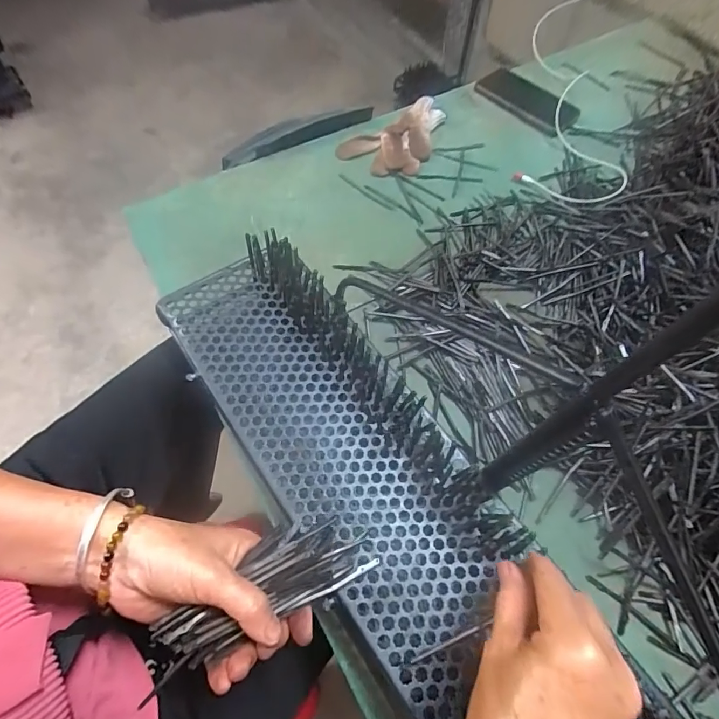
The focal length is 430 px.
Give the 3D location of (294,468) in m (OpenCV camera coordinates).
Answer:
(-0.051, 0.086, 0.340)

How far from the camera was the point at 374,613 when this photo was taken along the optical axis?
0.295 metres

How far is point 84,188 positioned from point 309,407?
148.2cm

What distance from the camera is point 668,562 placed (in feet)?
1.252

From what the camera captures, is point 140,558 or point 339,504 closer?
point 140,558

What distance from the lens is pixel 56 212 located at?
138.8 cm

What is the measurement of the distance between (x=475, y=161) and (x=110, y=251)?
1.119 metres

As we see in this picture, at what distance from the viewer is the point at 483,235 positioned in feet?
1.874

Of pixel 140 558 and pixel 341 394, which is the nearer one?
pixel 140 558

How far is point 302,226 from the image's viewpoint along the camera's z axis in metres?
0.564

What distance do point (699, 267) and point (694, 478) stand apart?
25.0 cm

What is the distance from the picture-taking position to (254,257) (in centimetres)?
41.9

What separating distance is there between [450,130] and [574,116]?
7.69 inches

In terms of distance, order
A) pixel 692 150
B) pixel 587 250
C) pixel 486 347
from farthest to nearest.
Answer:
pixel 692 150 > pixel 587 250 > pixel 486 347

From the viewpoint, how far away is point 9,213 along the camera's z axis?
1430 mm

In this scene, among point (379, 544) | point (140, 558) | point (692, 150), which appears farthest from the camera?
point (692, 150)

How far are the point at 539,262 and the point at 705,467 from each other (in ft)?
0.939

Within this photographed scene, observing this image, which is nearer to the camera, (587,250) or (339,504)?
(339,504)

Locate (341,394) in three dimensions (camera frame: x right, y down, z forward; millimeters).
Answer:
(-16, 30, 372)

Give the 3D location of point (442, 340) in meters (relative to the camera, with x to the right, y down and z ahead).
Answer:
(0.093, -0.021, 0.488)

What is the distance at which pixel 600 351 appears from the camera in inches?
18.27

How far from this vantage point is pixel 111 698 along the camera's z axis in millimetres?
319

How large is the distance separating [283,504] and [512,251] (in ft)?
1.392
